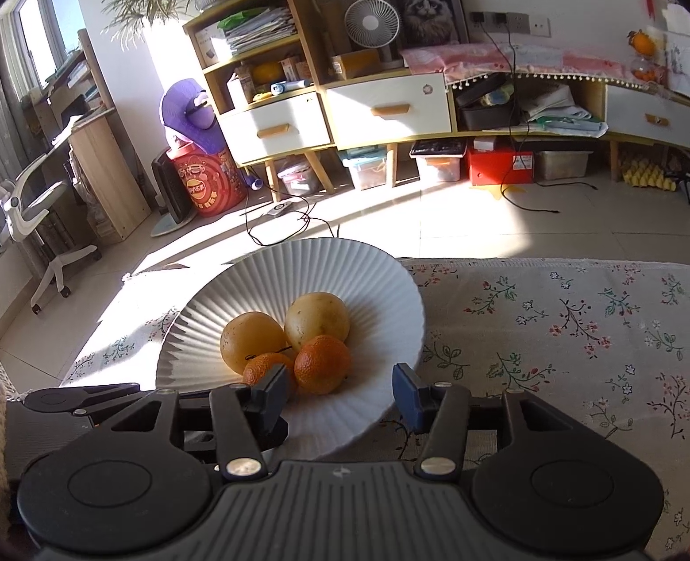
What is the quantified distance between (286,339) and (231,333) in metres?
0.040

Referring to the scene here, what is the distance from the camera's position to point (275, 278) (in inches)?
11.35

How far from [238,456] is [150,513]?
0.079 ft

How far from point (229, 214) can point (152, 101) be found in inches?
28.91

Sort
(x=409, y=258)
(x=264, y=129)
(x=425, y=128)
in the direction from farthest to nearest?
(x=264, y=129)
(x=425, y=128)
(x=409, y=258)

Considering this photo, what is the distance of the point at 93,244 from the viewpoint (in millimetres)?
1470

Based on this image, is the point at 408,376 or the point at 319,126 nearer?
the point at 408,376

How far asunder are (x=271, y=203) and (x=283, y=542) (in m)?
1.247

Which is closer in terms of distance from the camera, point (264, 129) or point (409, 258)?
point (409, 258)

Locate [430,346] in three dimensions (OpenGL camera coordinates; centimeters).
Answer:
(6.0, -4.6, -22.3)

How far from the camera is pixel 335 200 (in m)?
1.104

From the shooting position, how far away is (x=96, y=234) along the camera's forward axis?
143.9 cm

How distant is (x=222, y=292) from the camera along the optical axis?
0.922 ft

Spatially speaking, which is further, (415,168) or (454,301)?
(415,168)

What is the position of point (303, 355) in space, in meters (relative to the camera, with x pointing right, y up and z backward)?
(-0.024, -0.044, -0.192)

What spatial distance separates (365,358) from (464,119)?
90.4 cm

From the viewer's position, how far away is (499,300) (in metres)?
0.242

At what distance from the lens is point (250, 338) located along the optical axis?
8.56 inches

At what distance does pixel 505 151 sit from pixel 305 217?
679 mm

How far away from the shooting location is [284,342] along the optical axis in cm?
22.7

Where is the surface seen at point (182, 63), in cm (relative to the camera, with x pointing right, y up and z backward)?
(-68.2, 93.1, -104.9)

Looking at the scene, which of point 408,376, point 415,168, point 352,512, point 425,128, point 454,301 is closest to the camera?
point 352,512

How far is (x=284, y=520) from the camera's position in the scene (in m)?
0.041
